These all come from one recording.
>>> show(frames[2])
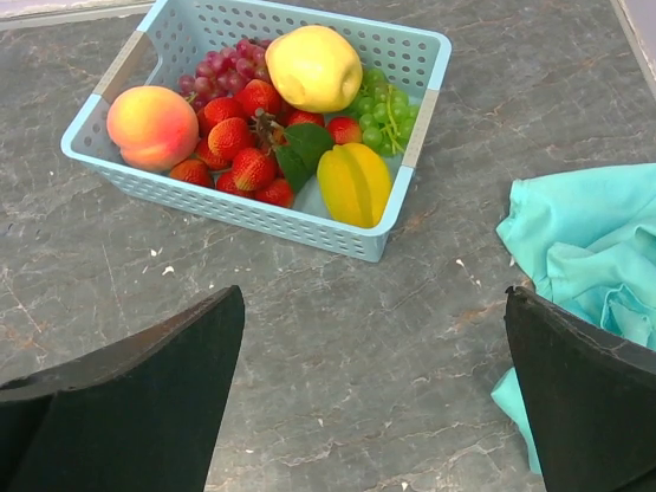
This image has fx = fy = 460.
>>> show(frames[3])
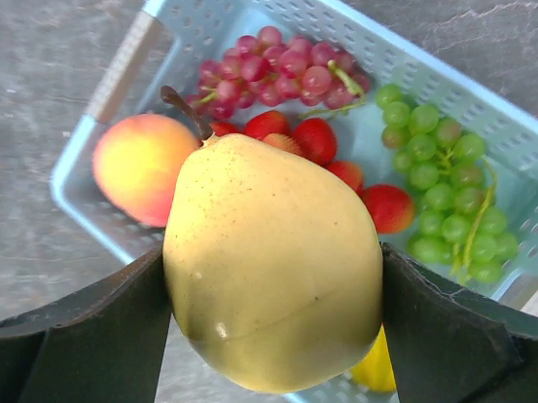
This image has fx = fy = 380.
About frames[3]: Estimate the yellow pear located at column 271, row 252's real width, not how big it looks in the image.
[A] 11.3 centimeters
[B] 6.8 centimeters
[B] 6.8 centimeters
